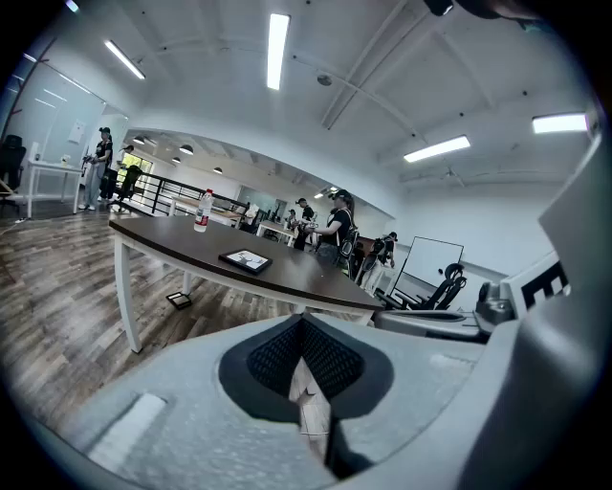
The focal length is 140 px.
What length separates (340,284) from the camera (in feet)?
2.307

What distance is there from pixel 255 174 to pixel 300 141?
2313 millimetres

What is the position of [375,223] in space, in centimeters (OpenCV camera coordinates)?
(242.7, -64.7, 448.3)

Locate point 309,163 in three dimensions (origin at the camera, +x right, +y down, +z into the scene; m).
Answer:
(0.162, -1.841, 3.083)

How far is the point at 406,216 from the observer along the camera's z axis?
11.268 ft

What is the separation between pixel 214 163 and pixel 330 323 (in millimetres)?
5871

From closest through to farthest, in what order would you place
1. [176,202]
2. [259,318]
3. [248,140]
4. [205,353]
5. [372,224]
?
[205,353]
[259,318]
[176,202]
[248,140]
[372,224]

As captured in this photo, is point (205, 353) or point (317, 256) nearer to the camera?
point (205, 353)

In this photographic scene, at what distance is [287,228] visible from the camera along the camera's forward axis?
3724 millimetres

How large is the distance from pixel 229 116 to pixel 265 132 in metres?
0.963

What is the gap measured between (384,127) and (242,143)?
308.2 centimetres

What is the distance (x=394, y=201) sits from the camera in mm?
3599

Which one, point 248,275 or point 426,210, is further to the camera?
point 426,210

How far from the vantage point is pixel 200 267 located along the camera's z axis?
1.305ft

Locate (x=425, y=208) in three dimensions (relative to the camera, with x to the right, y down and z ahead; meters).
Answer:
(3.088, -0.875, 2.944)

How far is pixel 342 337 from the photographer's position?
0.072 m

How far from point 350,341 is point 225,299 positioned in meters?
1.592

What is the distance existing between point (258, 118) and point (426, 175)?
4199 mm

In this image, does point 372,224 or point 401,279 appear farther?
point 372,224

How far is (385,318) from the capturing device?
121mm

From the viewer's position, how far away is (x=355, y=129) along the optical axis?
269.7 centimetres

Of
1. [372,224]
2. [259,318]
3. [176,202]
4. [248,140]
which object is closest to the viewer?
[259,318]

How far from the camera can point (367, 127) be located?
2.493 metres
